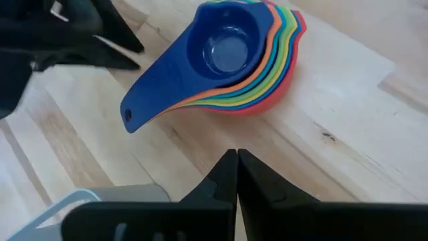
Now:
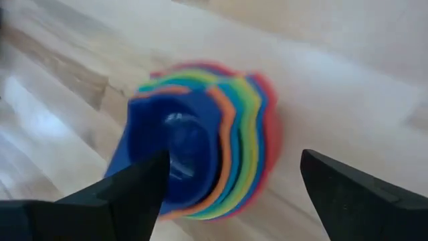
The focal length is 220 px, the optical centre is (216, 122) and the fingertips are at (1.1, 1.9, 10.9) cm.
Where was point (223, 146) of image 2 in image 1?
[267, 43]
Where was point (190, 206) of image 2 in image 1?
[226, 85]
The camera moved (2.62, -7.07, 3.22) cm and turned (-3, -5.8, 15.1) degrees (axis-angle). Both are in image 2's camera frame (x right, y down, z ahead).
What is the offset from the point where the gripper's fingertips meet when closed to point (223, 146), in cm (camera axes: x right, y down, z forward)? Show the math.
Same point in image 1: (267, 43)
Lens distortion: small
With the camera's turn undone = (267, 43) rotated by (3, 5.8, -15.1) degrees = (267, 14)
Disparity in y = 14 - 146 = -132 px
Pixels from centre = 14 - 122 = -108 px
Depth = (focal length · move down - pixels from centre · move ahead) / disparity = (220 · (-7.07) - (-108) · 3.22) / (-132) = (-1555.4 - (-347.76)) / (-132) = -1207.64 / (-132) = 9.1 cm
Right of the camera = (x - centre x) · depth / focal length = (223 - 216) · 9.1 / 220 = 0.3 cm
Down from the camera = (y - centre y) · depth / focal length = (146 - 122) · 9.1 / 220 = 1.0 cm
Offset = (right, down, depth) - fingertips = (0.3, 1.0, 9.1) - (1.1, 1.9, 10.9) = (-0.8, -0.9, -1.8) cm
Between the fingers? maybe
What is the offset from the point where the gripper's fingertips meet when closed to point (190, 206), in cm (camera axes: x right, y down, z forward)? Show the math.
Same point in image 1: (226, 85)
Lens distortion: small
With the camera's turn undone = (226, 85) rotated by (3, 5.8, -15.1) degrees = (237, 69)
Disparity in y = 69 - 206 = -137 px
Pixels from centre = 69 - 122 = -53 px
Depth = (focal length · move down - pixels from centre · move ahead) / disparity = (220 · (-7.07) - (-53) · 3.22) / (-137) = (-1555.4 - (-170.66)) / (-137) = -1384.74 / (-137) = 10.1 cm
Right of the camera = (x - centre x) · depth / focal length = (190 - 216) · 10.1 / 220 = -1.2 cm
Down from the camera = (y - centre y) · depth / focal length = (206 - 122) · 10.1 / 220 = 3.9 cm
Offset = (right, down, depth) - fingertips = (-1.2, 3.9, 10.1) - (1.1, 1.9, 10.9) = (-2.3, 2.0, -0.8) cm
Between the fingers? maybe
